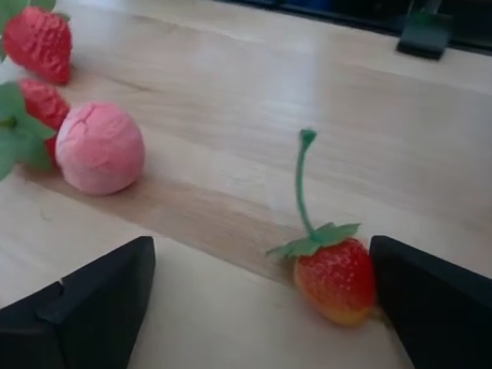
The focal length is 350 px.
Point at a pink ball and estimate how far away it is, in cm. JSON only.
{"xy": [100, 148], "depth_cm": 11.9}
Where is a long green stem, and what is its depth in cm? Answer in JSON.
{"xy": [301, 189], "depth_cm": 13.6}
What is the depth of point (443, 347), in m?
0.075
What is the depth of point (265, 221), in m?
0.129
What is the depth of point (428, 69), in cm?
20.2
